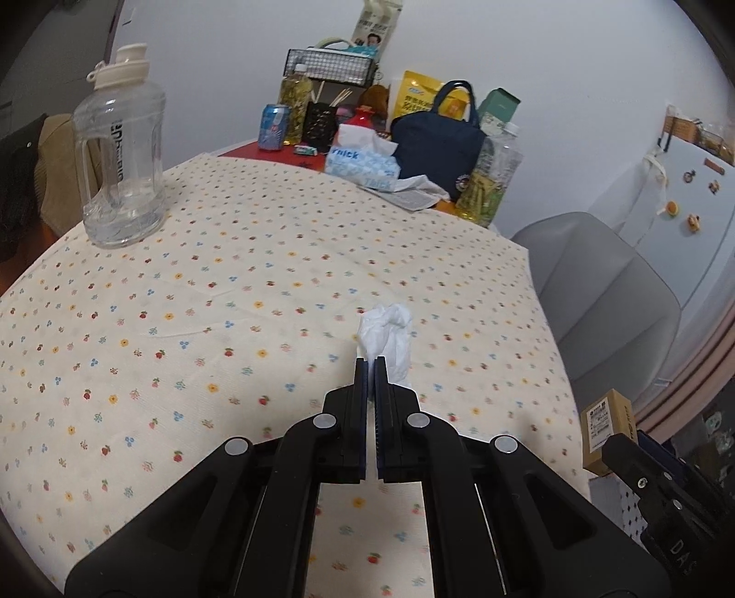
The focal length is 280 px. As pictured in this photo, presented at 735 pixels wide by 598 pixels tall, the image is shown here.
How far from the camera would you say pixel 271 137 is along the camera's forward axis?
56.2 cm

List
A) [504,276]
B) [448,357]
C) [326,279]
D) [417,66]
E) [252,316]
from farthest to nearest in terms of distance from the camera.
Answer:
[417,66] > [504,276] > [326,279] > [448,357] > [252,316]

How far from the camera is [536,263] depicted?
22.65 inches

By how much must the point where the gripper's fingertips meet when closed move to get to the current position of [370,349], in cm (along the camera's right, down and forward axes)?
(0.2, -0.9, 0.2)

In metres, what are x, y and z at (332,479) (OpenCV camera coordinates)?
(-0.010, 0.052, 0.066)

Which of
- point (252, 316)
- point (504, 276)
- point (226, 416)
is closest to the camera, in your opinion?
point (226, 416)

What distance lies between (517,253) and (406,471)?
0.53 m

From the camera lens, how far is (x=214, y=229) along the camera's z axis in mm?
296

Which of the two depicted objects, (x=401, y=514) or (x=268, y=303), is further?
(x=268, y=303)

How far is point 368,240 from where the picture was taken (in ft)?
1.20

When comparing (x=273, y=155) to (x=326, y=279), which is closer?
(x=326, y=279)

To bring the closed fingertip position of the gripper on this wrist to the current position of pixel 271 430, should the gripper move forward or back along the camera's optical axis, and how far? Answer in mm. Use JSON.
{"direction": "forward", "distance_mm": 27}

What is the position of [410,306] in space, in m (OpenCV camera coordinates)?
(0.045, 0.012, 0.289)

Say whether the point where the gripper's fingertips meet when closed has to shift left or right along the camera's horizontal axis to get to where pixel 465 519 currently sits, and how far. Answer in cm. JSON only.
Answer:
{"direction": "right", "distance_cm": 2.1}

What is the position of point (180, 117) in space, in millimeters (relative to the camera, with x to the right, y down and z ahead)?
(-773, -733, 805)

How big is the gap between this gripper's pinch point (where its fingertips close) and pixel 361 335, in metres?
0.02

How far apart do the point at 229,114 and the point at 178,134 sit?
0.29m

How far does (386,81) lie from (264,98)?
42.1 centimetres

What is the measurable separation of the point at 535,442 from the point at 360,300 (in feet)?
0.71

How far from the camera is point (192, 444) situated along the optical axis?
0.432ft

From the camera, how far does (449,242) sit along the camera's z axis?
0.44m

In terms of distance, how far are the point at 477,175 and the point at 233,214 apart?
1.515 feet

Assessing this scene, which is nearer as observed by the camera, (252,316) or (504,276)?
(252,316)

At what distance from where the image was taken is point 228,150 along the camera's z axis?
0.55m

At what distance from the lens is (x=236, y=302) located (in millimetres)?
227

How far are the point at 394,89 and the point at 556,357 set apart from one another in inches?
32.27

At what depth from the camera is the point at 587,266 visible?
19.82 inches
